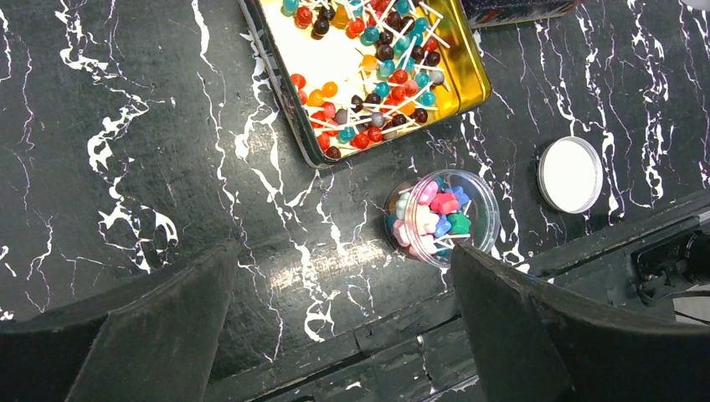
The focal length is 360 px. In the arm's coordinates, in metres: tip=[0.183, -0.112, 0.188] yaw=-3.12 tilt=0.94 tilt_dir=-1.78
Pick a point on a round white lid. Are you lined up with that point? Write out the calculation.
Round white lid: at (570, 175)
Spot straight below the gripper: (284, 230)
Error right in the picture ≈ 0.318 m
Error up in the picture ≈ 0.058 m
Picture right, in the arm's axes = (cos(yaw), sin(yaw)) = (cos(-3.12), sin(-3.12)) = (-1.000, -0.022)
Picture up, in the arm's axes = (-sin(yaw), cos(yaw)) = (0.022, -1.000)
Move = error right · picture right + error up · picture up = 0.318 · (-1.000, -0.022) + 0.058 · (0.022, -1.000) = (-0.317, -0.065) m
Goal = tip + move = (0.183, -0.112) + (-0.317, -0.065) = (-0.134, -0.177) m
Distance to move = √((-0.317)² + (-0.065)²) = 0.324 m
Lined up (within 0.02 m)? 0.324 ≥ 0.02, so no
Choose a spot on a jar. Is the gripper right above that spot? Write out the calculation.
Jar: at (410, 207)
Spot straight below the gripper: (284, 230)
Error right in the picture ≈ 0.094 m
Error up in the picture ≈ 0.020 m
Picture right, in the arm's axes = (cos(yaw), sin(yaw)) = (cos(-3.12), sin(-3.12)) = (-1.000, -0.022)
Picture up, in the arm's axes = (-sin(yaw), cos(yaw)) = (0.022, -1.000)
Move = error right · picture right + error up · picture up = 0.094 · (-1.000, -0.022) + 0.020 · (0.022, -1.000) = (-0.094, -0.022) m
Goal = tip + move = (0.183, -0.112) + (-0.094, -0.022) = (0.089, -0.134) m
Distance to move = √((-0.094)² + (-0.022)²) = 0.097 m
Lined up (within 0.02 m)? 0.097 ≥ 0.02, so no
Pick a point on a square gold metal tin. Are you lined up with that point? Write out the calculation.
Square gold metal tin: at (462, 66)
Spot straight below the gripper: (284, 230)
Error right in the picture ≈ 0.159 m
Error up in the picture ≈ 0.153 m
Picture right, in the arm's axes = (cos(yaw), sin(yaw)) = (cos(-3.12), sin(-3.12)) = (-1.000, -0.022)
Picture up, in the arm's axes = (-sin(yaw), cos(yaw)) = (0.022, -1.000)
Move = error right · picture right + error up · picture up = 0.159 · (-1.000, -0.022) + 0.153 · (0.022, -1.000) = (-0.156, -0.156) m
Goal = tip + move = (0.183, -0.112) + (-0.156, -0.156) = (0.027, -0.268) m
Distance to move = √((-0.156)² + (-0.156)²) = 0.221 m
Lined up (within 0.02 m)? 0.221 ≥ 0.02, so no
